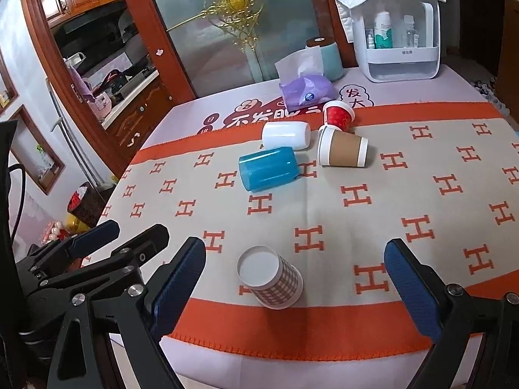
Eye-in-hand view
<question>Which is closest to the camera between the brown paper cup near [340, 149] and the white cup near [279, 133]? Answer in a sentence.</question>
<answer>Between the brown paper cup near [340, 149] and the white cup near [279, 133], the one closer to the camera is the brown paper cup.</answer>
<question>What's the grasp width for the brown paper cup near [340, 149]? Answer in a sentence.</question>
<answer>To grasp the brown paper cup near [340, 149], the gripper must open about 0.089 m.</answer>
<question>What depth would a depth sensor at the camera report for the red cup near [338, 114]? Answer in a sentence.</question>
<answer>In this image, the depth of the red cup near [338, 114] is roughly 0.472 m.</answer>
